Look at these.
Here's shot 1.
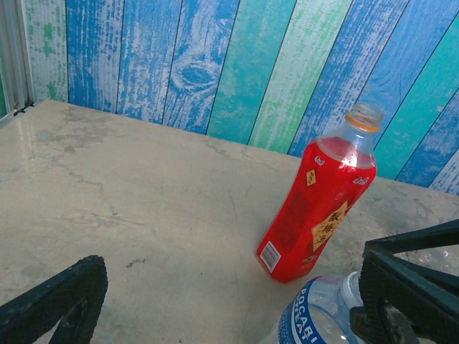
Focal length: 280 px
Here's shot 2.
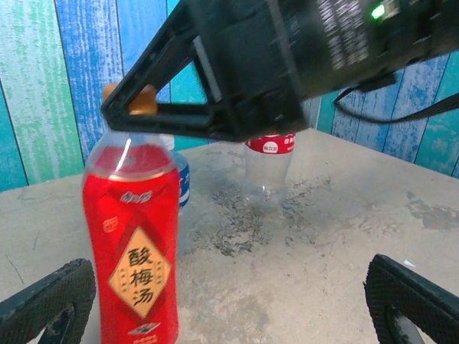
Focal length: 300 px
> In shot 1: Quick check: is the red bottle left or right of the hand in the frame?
right
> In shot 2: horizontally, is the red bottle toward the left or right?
left
